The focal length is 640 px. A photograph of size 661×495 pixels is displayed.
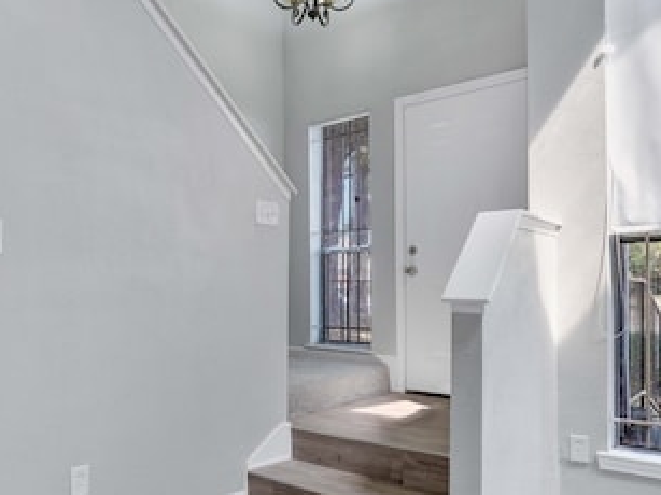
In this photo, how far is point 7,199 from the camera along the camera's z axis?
215cm

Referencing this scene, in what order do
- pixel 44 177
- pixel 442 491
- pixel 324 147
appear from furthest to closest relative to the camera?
pixel 324 147
pixel 442 491
pixel 44 177

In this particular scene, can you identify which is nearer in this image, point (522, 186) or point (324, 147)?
point (522, 186)

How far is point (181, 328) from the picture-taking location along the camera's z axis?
277 centimetres

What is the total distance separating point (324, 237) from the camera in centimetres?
502

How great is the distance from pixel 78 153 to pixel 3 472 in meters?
1.17

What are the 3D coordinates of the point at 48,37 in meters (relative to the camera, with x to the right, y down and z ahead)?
(-1.03, -0.76, 2.32)

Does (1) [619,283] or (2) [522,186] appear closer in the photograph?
(1) [619,283]

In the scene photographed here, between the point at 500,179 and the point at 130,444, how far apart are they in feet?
8.64

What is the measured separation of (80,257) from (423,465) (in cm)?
168

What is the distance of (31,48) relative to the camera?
2.26 meters

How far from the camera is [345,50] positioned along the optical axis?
4.89 metres

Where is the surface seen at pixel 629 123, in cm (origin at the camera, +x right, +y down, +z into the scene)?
(125, -51, 284)

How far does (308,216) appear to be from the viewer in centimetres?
502

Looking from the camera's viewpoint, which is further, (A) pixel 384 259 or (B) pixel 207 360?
(A) pixel 384 259

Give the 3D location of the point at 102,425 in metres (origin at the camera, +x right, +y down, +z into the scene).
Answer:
(-0.89, 0.69, 2.41)

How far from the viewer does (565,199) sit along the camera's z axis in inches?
118

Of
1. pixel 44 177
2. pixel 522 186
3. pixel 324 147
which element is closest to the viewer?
pixel 44 177

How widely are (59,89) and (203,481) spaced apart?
176 cm

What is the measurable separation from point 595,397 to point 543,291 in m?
0.52

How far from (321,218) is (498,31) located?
1.82 metres

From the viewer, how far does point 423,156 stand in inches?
171

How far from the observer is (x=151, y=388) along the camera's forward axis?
2.62 metres
